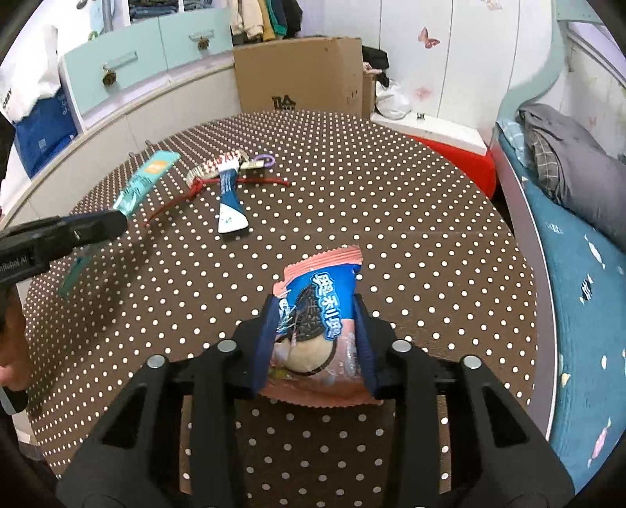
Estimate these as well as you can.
the point at (x=155, y=292)–the point at (x=122, y=174) distance (meters): 0.272
the point at (x=122, y=174) depth (from camera) (meters): 0.276
the point at (x=458, y=288) vs the point at (x=335, y=165) closest: point at (x=458, y=288)
measured depth of the point at (x=280, y=232) (meters): 0.171
